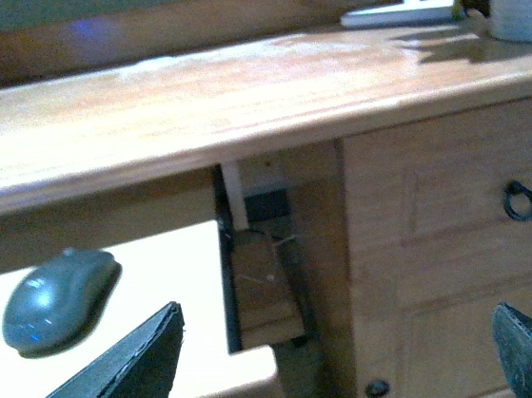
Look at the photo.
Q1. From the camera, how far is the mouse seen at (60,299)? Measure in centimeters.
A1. 24.0cm

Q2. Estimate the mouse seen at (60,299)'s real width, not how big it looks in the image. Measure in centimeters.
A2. 5.1cm

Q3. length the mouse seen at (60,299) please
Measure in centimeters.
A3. 8.0cm

